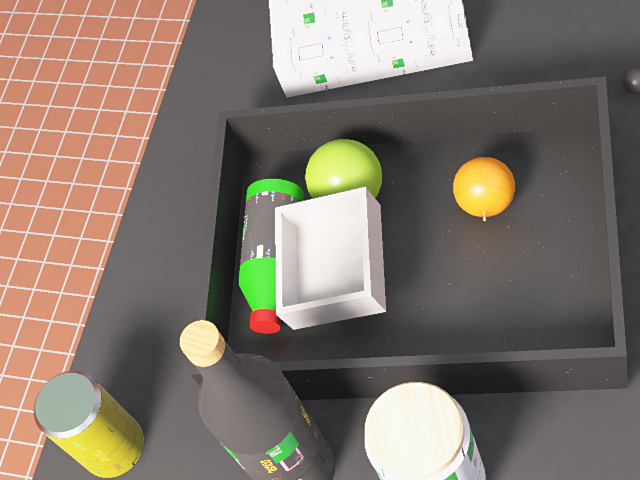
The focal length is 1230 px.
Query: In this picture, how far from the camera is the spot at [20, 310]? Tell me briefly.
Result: Looks like 227.0 centimeters.
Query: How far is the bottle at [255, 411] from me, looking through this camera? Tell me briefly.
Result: About 97.8 centimeters.
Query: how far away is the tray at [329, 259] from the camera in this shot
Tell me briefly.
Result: Approximately 120.3 centimeters.
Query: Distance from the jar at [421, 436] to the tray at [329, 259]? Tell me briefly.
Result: Roughly 25.7 centimeters.
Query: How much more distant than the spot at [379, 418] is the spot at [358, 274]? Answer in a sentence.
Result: The spot at [358, 274] is 16.6 centimeters farther back.
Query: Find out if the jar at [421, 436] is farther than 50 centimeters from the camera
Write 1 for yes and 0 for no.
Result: 1
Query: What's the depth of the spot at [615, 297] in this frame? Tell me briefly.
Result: Roughly 109.8 centimeters.
